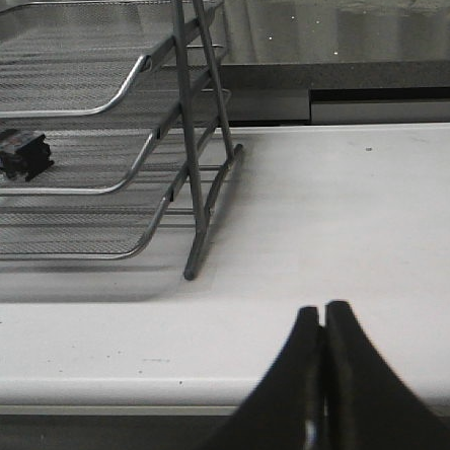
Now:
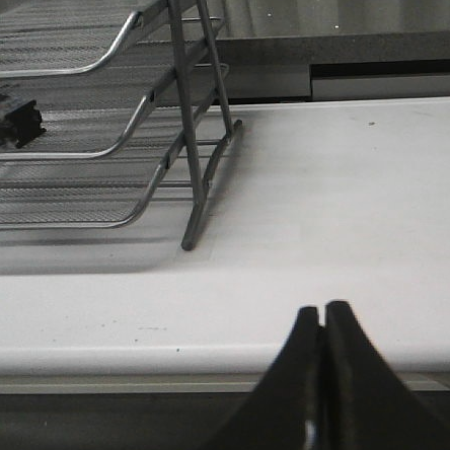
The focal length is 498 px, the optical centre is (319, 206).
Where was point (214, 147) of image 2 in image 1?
[216, 173]
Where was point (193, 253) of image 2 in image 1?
[194, 283]
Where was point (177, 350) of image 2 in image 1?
[180, 382]
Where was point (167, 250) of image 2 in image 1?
[170, 279]
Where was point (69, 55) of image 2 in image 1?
[79, 93]
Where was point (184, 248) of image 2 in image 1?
[186, 278]
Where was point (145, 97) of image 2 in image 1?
[151, 135]
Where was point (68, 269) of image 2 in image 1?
[73, 297]
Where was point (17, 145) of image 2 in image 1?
[26, 178]
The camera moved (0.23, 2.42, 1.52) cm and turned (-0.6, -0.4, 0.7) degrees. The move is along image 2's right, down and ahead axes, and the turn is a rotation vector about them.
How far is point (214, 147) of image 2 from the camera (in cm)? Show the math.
In image 1: (216, 173)
Lens distortion: small
Corrected for the turn = (216, 173) rotated by (0.6, 0.4, -0.7) degrees = (219, 169)
Parallax in y = 169 - 147 = 22 px
Pixels from centre = 169 - 206 = -37 px
Depth = (focal length × move down - pixels from centre × move ahead) / parallax = (498 × 2.42 - (-37) × 1.52) / 22 = (1205.16 - (-56.24)) / 22 = 1261.4 / 22 = 57.3 cm
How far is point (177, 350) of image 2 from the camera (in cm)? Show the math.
In image 1: (180, 382)
Lens distortion: small
Corrected for the turn = (180, 382) rotated by (0.6, 0.4, -0.7) degrees = (186, 377)
Parallax in y = 377 - 350 = 27 px
Pixels from centre = 377 - 206 = 171 px
Depth = (focal length × move down - pixels from centre × move ahead) / parallax = (498 × 2.42 - 171 × 1.52) / 27 = (1205.16 - 259.92) / 27 = 945.24 / 27 = 35.0 cm
